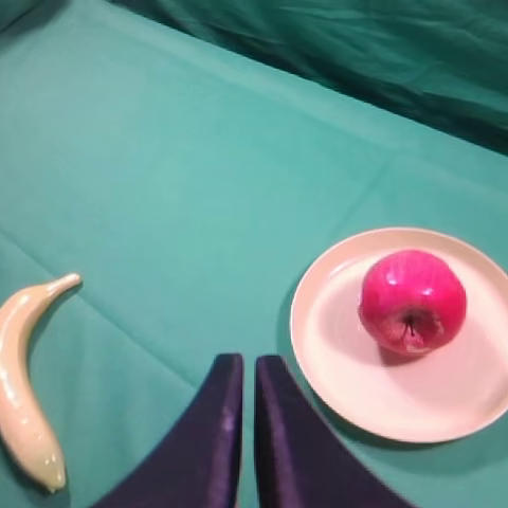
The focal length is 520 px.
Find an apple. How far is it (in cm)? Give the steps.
Position in the image: (414, 302)
Edges: (380, 259), (442, 345)
Apparent size = sqrt((442 - 380)^2 + (345 - 259)^2) = 106 px
Physical size ≈ 7.7 cm
Distance from the camera = focal length * physical size / apparent size = 520 * 7.7 / 106 = 37.8 cm
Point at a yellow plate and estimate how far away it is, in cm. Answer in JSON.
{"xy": [457, 402], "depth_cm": 39.9}
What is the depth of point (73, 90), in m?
0.682
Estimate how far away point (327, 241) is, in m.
0.502
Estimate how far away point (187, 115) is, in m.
0.627
